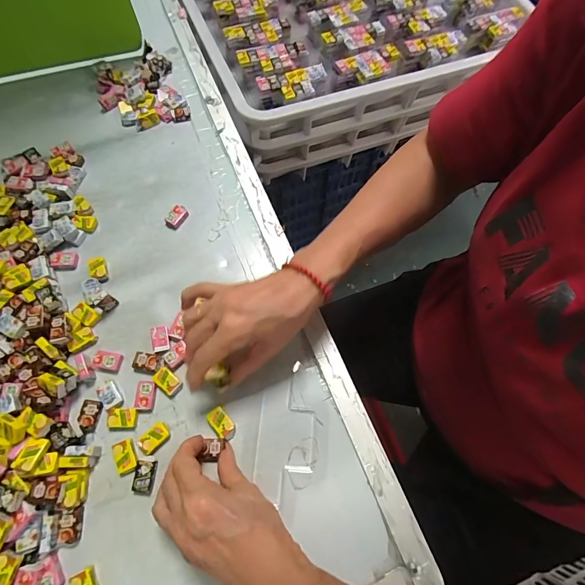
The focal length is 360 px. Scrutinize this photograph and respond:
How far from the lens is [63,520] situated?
0.301 metres

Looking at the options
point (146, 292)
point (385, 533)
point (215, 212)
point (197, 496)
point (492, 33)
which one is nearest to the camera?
point (197, 496)

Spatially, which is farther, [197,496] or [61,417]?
[61,417]

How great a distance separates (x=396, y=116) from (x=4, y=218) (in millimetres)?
650

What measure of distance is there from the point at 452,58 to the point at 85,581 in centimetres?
86.9

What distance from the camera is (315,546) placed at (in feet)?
0.992

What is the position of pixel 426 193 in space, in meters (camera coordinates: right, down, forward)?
(0.123, -0.091, 0.326)

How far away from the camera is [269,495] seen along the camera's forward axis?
12.36 inches

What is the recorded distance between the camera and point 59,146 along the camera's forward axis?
1.505ft

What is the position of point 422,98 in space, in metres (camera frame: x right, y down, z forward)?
(0.249, -0.372, 0.682)

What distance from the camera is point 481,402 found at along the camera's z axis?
0.331m

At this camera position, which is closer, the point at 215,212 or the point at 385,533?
the point at 385,533

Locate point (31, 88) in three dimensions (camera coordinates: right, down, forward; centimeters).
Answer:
(-38.1, -29.8, 51.9)

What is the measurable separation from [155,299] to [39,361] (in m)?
0.118

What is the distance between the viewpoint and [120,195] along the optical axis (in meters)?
0.440

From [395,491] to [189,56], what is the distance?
65.5 centimetres

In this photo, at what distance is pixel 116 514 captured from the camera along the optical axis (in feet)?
1.021

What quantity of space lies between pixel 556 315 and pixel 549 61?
5.80 inches

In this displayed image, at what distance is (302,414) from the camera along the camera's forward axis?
342 mm

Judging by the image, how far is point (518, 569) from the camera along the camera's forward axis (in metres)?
0.398

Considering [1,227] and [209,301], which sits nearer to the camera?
[209,301]

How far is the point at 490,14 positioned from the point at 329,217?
0.544 meters

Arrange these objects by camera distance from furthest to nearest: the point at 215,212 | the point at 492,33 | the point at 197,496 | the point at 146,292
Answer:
the point at 492,33, the point at 215,212, the point at 146,292, the point at 197,496
